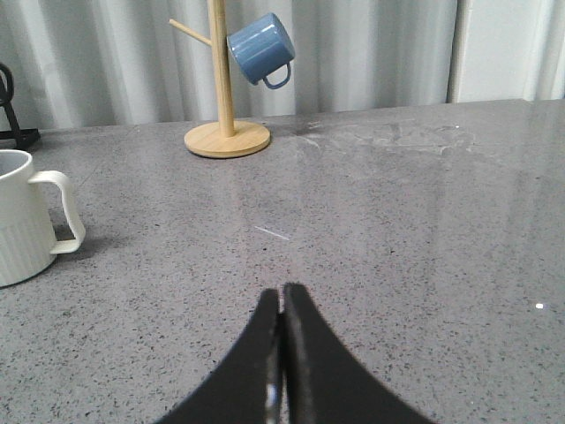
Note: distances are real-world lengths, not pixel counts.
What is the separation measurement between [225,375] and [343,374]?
20 millimetres

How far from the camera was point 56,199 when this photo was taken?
506 millimetres

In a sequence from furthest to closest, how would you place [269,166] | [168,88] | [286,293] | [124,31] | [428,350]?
[168,88] > [124,31] > [269,166] > [428,350] > [286,293]

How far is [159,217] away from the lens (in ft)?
1.49

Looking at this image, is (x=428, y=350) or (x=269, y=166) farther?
(x=269, y=166)

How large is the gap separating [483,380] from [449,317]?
52mm

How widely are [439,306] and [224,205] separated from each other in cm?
24.8

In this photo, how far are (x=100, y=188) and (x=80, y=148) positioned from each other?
0.17 m

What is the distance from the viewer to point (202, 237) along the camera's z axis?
1.354 feet

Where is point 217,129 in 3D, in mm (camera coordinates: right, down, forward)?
(-105, -112, 661)

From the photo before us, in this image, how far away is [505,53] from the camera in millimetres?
728

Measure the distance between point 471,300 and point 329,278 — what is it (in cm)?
10.4

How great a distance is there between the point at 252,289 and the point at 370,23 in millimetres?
548

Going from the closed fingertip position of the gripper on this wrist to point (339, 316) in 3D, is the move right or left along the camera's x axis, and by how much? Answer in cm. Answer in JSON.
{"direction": "right", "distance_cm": 3.7}

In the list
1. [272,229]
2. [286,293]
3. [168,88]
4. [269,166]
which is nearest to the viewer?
[286,293]

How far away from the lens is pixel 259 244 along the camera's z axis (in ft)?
1.30

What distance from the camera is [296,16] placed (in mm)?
709

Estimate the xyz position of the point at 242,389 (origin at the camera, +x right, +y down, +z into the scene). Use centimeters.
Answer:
(-0.7, 3.0, 7.0)

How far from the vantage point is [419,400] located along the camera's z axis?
245 mm

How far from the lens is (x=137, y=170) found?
0.57 metres

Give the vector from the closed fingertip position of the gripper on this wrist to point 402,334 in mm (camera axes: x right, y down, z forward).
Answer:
(76, 56, 172)

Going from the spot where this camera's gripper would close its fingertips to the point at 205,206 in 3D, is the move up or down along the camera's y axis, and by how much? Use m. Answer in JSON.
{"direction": "up", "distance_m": 0.028}

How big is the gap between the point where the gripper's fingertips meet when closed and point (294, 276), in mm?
234

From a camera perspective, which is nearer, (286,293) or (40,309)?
(286,293)

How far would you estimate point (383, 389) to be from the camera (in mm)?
70

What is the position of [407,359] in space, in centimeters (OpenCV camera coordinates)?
(7.5, 9.7, 27.1)
